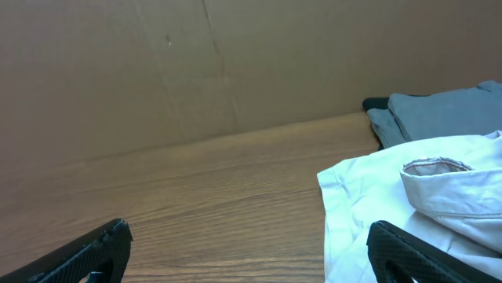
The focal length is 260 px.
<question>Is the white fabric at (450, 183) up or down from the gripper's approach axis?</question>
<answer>Down.</answer>
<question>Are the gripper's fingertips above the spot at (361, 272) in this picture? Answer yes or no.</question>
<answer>Yes.</answer>
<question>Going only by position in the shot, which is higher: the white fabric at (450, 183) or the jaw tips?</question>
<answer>The white fabric at (450, 183).</answer>
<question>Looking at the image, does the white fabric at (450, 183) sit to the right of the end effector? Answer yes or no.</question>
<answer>Yes.</answer>
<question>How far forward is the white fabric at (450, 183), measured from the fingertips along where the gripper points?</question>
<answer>0.105 meters.</answer>
